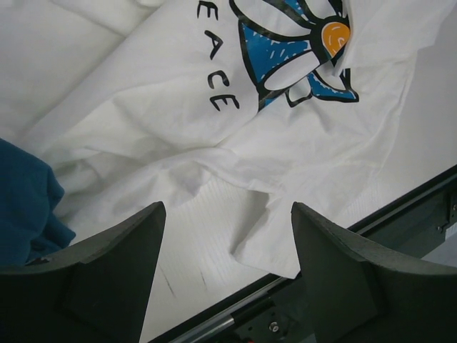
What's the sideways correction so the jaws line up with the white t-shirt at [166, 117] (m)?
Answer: 0.06 metres to the left.
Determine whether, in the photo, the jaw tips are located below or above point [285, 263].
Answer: Above.
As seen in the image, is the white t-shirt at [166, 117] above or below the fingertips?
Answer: Above.
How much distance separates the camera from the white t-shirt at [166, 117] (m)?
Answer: Approx. 0.26 metres.
